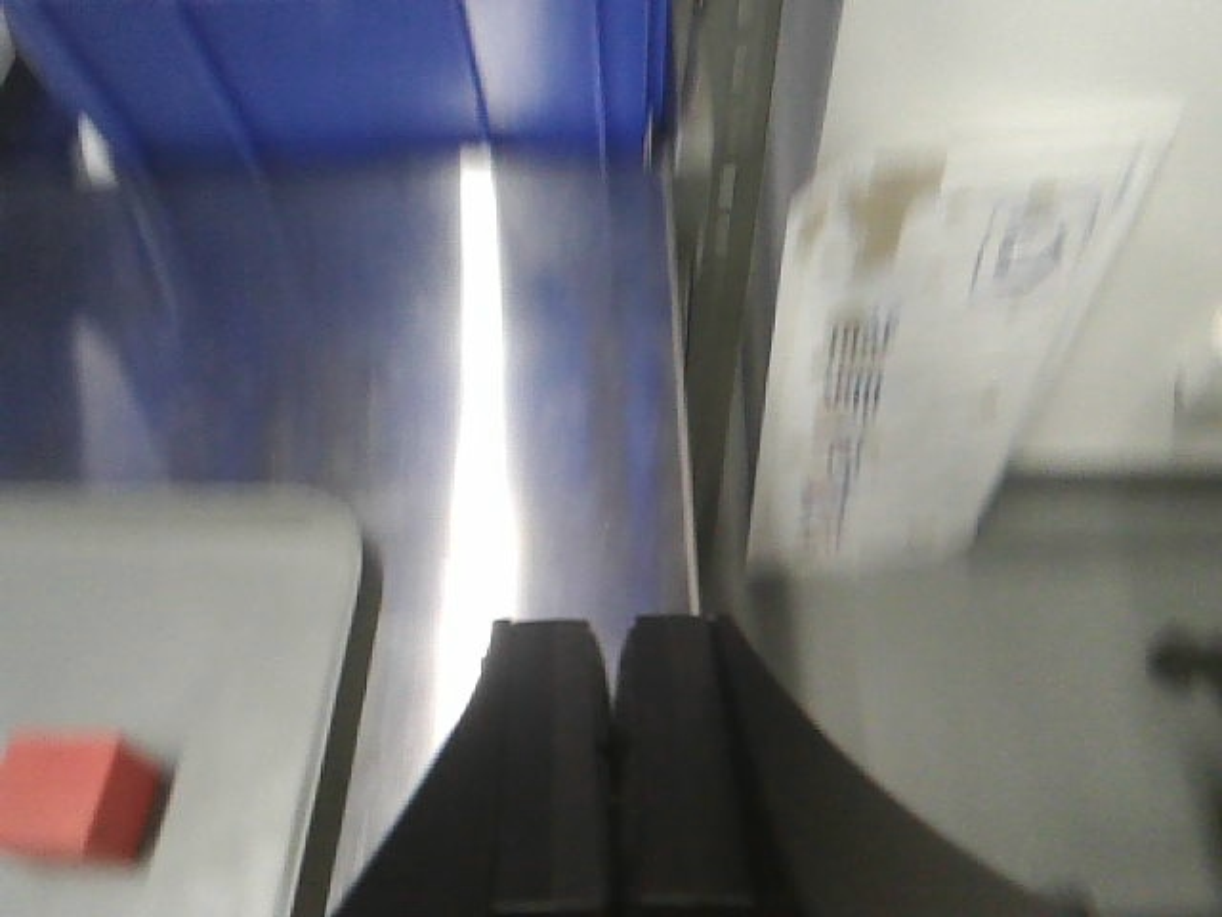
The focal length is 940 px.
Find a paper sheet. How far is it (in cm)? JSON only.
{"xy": [955, 325], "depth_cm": 94.2}
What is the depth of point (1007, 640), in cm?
123.7
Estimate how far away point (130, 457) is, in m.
0.417
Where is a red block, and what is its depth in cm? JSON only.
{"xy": [77, 795], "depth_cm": 29.0}
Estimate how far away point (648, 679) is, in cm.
10.0
